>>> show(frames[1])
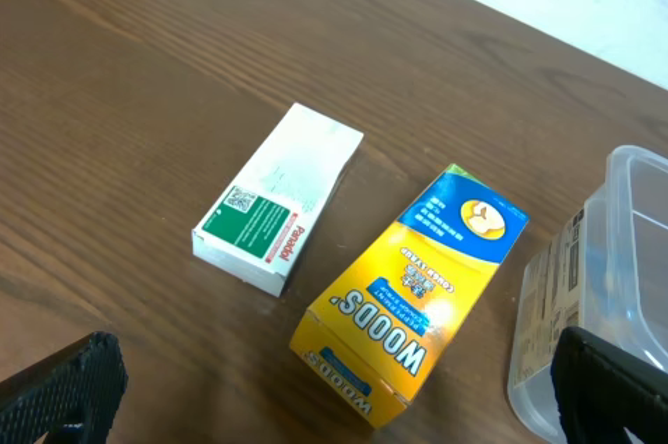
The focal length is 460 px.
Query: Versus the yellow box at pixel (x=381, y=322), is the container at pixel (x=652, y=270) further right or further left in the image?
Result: right
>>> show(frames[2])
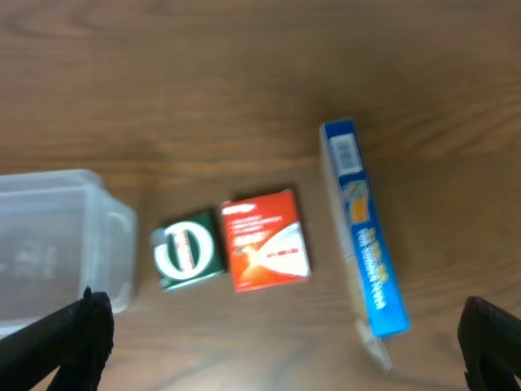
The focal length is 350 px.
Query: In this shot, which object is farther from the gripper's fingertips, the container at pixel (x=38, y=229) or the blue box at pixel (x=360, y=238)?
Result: container
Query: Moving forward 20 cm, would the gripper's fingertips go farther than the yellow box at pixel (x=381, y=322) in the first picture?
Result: yes
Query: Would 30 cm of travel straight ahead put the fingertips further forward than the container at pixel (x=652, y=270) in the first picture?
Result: yes
